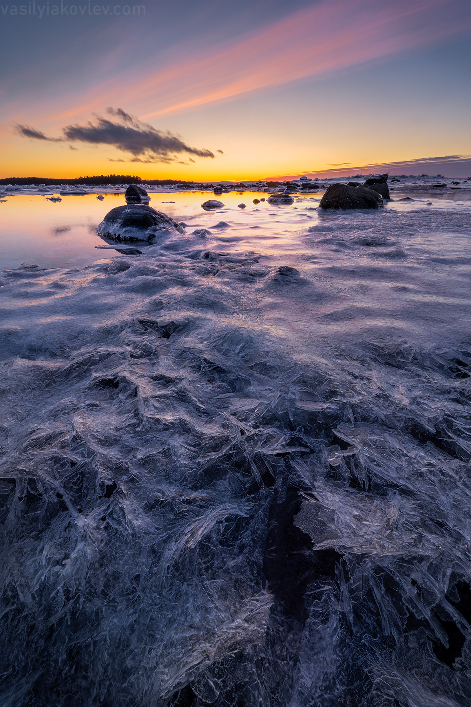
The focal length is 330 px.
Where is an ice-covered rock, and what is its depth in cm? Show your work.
Pixel: (137, 223)
Edges: (100, 223), (181, 226)
Size in the image = √((181 - 100)² + (226 - 223)²) = 81 px
Actual size ≈ 100.2 cm
Distance from the camera = focal length × actual size / size in the image = 330 × 100.2 / 81 = 408.2 cm
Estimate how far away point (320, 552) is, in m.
1.294
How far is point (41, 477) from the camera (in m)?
1.382
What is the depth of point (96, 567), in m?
1.257
